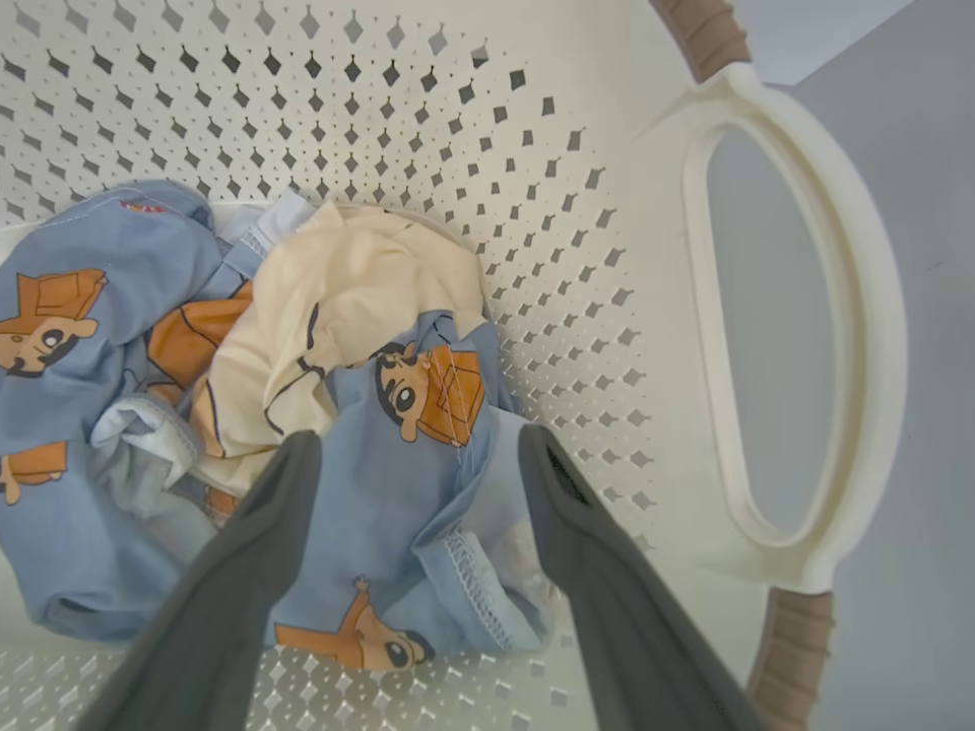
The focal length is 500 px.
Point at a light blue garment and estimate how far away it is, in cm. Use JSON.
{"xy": [419, 524], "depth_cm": 16.6}
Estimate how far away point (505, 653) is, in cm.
16.2
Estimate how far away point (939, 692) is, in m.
0.270
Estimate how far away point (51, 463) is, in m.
0.154
